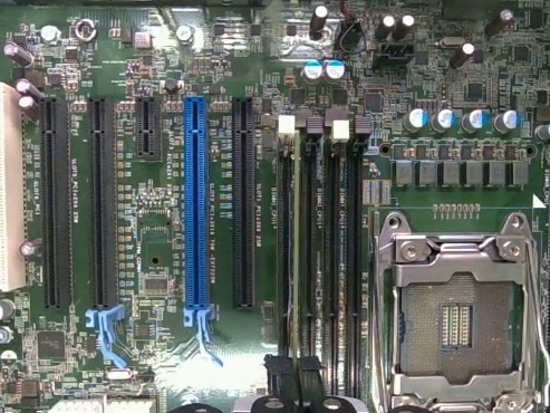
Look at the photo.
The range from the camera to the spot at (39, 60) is 19.6 centimetres.
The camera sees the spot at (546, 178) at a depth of 20.0 centimetres.
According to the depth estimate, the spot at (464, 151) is 19.9 centimetres from the camera.
